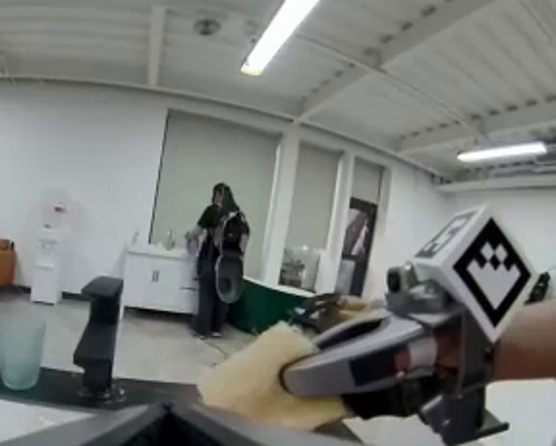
Relative to the camera, the spot at pixel (91, 27) sits at a depth of 224 cm.
Relative to the camera, the spot at pixel (41, 304) sits at a depth of 234 cm.
Relative to the camera, the spot at pixel (55, 292) sits at a depth of 245 cm.
Relative to the camera, the spot at pixel (153, 43) sits at a depth of 236 cm.
Relative to the camera, the spot at pixel (55, 141) sits at a depth of 278 cm.
